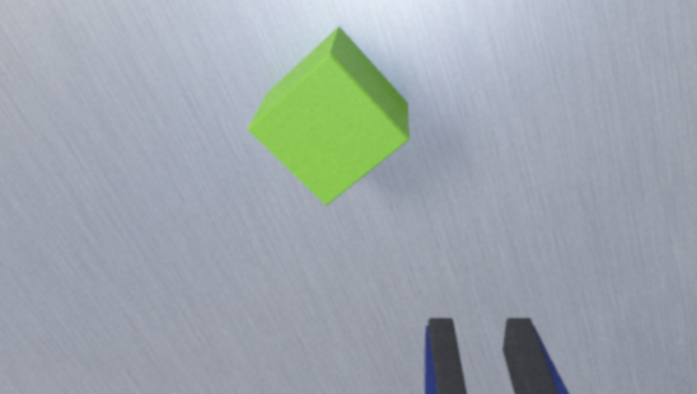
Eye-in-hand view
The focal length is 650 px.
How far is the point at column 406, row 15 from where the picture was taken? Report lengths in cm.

17.3cm

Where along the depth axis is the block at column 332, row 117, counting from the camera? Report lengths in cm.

15.8cm

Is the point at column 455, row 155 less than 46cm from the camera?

yes

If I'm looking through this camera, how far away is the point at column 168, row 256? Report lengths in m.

0.214m

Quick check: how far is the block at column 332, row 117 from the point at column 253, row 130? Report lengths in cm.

2.0cm

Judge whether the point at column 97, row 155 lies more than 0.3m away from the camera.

no

